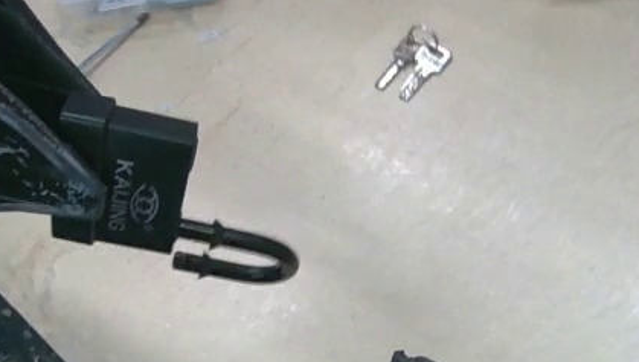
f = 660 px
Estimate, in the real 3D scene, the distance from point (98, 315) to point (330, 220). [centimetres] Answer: ~16.7 cm.
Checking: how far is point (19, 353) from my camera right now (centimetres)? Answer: ~42.7 cm.
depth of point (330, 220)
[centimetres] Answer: ~41.1 cm.
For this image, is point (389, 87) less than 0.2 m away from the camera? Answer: No.
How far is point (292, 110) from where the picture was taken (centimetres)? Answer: ~45.7 cm.
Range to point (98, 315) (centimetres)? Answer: ~42.4 cm.
